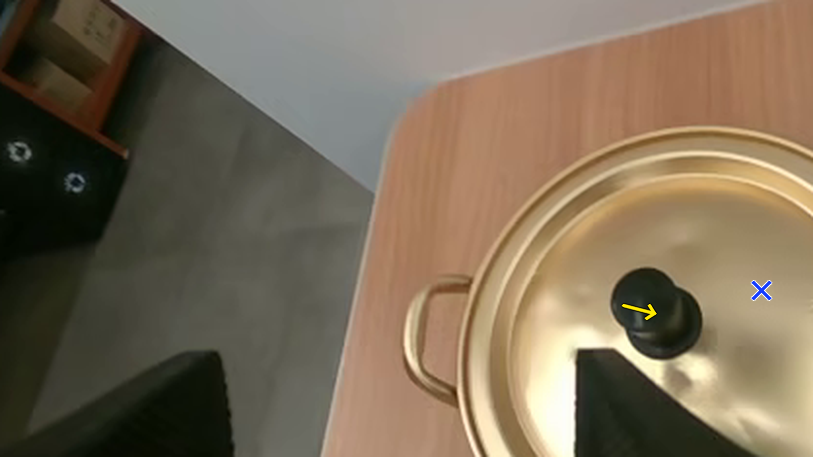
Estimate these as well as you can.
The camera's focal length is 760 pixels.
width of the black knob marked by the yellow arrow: 0.034 metres
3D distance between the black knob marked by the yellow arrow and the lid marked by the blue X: 0.041 metres
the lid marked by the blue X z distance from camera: 0.258 metres
